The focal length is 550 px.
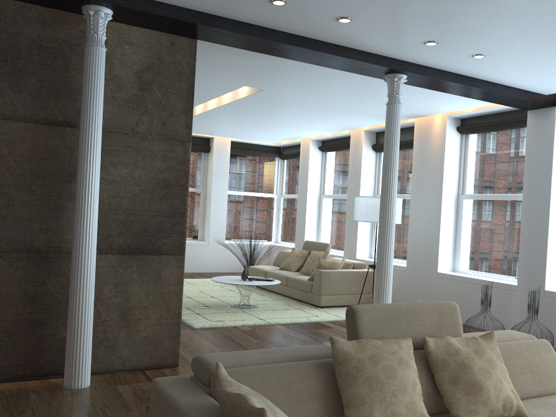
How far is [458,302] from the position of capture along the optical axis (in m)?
7.77

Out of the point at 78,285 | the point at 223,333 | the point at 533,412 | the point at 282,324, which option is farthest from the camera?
the point at 282,324

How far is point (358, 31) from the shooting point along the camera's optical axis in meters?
4.70

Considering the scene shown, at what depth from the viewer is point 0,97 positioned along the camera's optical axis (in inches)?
165

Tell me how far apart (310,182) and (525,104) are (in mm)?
5558

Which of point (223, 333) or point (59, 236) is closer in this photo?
point (59, 236)

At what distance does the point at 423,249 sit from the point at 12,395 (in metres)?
6.14

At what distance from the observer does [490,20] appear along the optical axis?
4.26 metres

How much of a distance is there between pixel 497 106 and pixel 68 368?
20.0 feet

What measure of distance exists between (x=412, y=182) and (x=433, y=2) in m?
4.99

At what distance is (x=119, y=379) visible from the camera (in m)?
4.47

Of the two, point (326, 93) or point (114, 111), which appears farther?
point (326, 93)

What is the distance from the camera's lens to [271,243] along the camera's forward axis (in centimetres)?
1331

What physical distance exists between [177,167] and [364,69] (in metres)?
2.12

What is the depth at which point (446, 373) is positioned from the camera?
9.62ft

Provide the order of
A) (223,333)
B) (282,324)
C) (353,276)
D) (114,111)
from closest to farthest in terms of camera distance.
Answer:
(114,111), (223,333), (282,324), (353,276)

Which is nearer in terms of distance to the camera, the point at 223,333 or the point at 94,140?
the point at 94,140

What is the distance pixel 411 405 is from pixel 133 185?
297 centimetres

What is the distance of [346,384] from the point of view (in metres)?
2.62

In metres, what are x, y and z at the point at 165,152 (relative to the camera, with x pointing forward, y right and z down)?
(4.80, -0.97, -0.48)

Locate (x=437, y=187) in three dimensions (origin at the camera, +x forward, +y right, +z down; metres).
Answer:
(8.27, 2.40, -0.32)

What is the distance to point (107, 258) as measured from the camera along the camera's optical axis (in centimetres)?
458

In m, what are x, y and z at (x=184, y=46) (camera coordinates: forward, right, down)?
(4.86, -0.81, -1.41)
